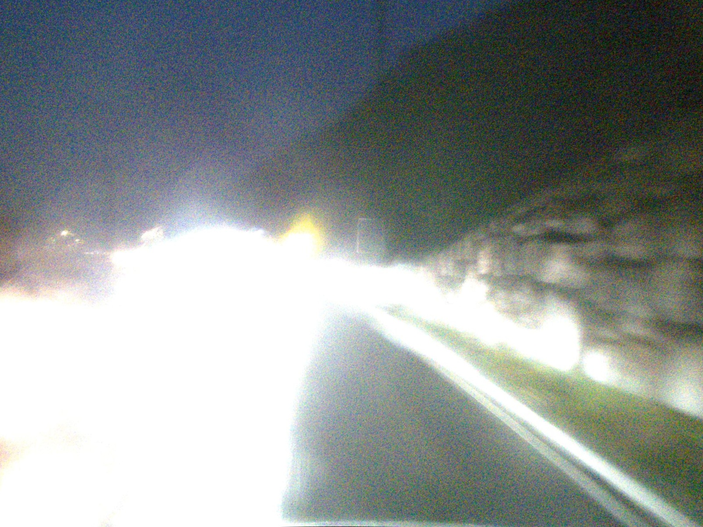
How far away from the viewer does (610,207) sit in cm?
816

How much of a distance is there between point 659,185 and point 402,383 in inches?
152

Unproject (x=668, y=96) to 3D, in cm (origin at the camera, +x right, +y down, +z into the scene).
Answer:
(704, -353, 1588)

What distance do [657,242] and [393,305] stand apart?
15864 millimetres

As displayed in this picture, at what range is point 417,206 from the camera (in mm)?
39112

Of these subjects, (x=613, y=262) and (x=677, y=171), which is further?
(x=613, y=262)

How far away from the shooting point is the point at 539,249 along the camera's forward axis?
34.0 ft

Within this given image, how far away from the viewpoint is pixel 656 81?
16.0 meters

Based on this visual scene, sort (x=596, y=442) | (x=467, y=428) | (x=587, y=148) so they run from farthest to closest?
(x=587, y=148)
(x=467, y=428)
(x=596, y=442)

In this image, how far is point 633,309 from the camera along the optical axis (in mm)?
7258

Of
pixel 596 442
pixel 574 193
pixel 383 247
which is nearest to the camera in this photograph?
pixel 596 442

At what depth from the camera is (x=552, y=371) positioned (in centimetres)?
868

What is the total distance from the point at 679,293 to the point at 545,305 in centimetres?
356

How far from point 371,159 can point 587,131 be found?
122ft

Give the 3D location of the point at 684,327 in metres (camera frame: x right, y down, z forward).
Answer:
(2.98, 0.55, 6.42)

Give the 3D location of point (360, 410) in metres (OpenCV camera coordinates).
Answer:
(0.10, 1.48, 7.49)

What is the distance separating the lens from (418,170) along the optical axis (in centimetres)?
3801

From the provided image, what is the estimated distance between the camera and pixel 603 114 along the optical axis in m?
19.4

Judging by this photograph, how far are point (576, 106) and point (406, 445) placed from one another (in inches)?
745

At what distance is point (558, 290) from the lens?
9.60 m

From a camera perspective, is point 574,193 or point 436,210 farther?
point 436,210

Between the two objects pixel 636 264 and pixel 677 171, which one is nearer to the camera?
pixel 677 171

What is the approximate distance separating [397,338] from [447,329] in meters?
1.07
